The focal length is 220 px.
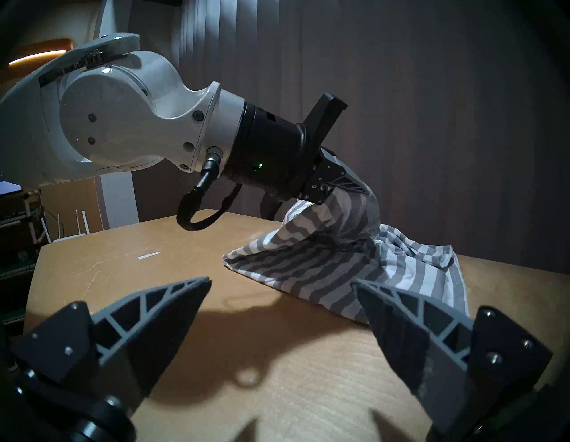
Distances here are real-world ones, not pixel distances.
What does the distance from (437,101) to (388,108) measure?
19.6 cm

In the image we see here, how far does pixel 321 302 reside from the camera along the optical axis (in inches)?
10.25

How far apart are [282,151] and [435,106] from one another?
0.866 meters

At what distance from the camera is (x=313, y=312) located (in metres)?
0.247

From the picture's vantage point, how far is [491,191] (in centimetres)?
65.0

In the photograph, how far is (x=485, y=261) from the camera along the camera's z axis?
1.090ft

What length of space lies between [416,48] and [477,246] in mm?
802

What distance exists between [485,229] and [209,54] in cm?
219.9

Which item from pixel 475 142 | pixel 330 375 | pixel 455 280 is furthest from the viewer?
pixel 475 142

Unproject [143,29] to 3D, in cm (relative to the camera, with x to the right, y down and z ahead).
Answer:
(-151.8, -208.2, 186.6)

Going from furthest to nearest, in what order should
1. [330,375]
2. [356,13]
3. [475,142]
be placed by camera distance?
1. [356,13]
2. [475,142]
3. [330,375]

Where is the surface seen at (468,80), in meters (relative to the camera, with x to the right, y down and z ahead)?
(0.666, -0.497, 0.609)

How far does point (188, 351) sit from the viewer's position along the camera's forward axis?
19.2 centimetres

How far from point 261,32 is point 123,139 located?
1576 millimetres

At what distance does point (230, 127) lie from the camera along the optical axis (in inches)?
6.48

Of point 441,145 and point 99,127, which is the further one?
point 441,145

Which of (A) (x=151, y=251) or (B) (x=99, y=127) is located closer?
(B) (x=99, y=127)

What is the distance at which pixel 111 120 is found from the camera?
0.122m

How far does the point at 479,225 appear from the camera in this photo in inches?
27.56

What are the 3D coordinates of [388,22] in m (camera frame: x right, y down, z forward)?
(0.448, -0.824, 0.734)

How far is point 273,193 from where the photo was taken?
0.679 feet

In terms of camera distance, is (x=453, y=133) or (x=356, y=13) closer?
(x=453, y=133)

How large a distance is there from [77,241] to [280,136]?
660 millimetres
